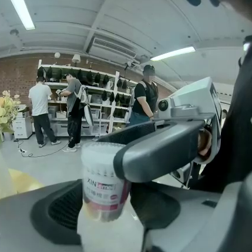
Question: What distance separates pixel <82, 138> from pixel <72, 137> (centimetres)?
Answer: Approx. 80 centimeters.

Question: Estimate the distance between the camera and pixel <77, 106>. Report lengths in centimetres.
Answer: Approx. 144 centimeters.

Question: Pixel <66, 141> — depth (centimetres)?
Answer: Approx. 193 centimeters.

Question: Depth reading at pixel <53, 119> (centimetres)?
Answer: Approx. 166 centimeters.

Question: How far does the camera sit from pixel <40, 150> (centimetres)?
Answer: Approx. 123 centimeters.

Question: distance between pixel <66, 141> and pixel <77, 106> (centimetres)?
Answer: Approx. 111 centimeters.

Question: Range to pixel <82, 138> (centimetres)?
Answer: Approx. 232 centimeters.

Question: Say the depth of pixel <72, 137>. Report lengths in centimetres.
Answer: Approx. 155 centimeters.

